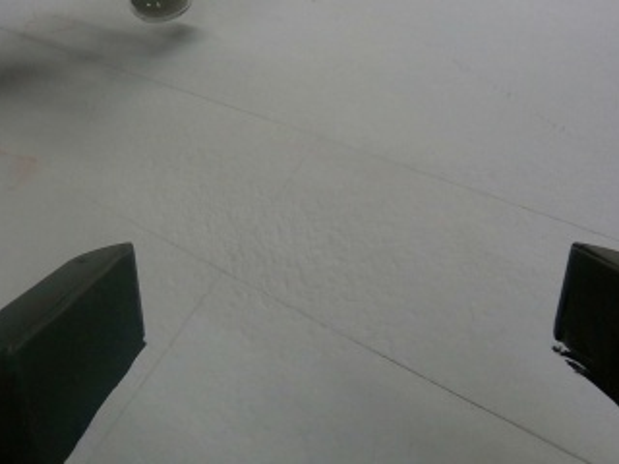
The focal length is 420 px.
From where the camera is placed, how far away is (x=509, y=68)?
0.246 metres

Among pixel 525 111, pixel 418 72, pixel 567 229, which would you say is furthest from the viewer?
pixel 418 72

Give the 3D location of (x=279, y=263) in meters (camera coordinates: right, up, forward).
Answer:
(-0.014, -0.015, 0.199)

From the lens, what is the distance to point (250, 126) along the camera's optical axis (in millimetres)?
248

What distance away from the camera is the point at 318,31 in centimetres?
28.6

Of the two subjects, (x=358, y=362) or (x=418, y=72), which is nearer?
(x=358, y=362)

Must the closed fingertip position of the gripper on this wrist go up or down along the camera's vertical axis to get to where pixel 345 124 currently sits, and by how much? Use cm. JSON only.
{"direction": "up", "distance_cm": 6.7}

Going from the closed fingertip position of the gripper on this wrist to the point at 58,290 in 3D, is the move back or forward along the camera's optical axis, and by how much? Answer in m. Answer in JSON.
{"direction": "back", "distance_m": 0.043}

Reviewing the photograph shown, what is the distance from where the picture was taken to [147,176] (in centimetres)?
23.8

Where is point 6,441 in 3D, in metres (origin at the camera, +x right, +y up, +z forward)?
(-0.042, -0.029, 0.057)

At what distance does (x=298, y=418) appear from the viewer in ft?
0.540

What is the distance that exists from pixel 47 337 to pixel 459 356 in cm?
15.0

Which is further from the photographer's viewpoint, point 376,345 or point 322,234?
point 322,234

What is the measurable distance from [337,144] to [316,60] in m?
0.073

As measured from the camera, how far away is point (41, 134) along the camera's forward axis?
0.267 meters

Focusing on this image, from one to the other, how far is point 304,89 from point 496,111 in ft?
0.364

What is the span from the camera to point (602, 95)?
0.227 meters

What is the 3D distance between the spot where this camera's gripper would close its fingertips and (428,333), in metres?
0.083

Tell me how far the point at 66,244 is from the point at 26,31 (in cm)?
22.2

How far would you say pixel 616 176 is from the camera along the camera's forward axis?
201 mm

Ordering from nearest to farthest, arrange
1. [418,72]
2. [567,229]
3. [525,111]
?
[567,229] < [525,111] < [418,72]

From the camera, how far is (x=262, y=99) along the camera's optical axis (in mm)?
258

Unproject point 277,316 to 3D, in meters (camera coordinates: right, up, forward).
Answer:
(-0.014, -0.037, 0.187)

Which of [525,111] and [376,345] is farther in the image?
[525,111]

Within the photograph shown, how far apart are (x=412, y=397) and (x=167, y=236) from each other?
13.9 centimetres

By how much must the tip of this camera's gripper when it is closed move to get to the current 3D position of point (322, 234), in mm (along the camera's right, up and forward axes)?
(-3, 5, 92)

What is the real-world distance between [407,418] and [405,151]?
0.431 feet
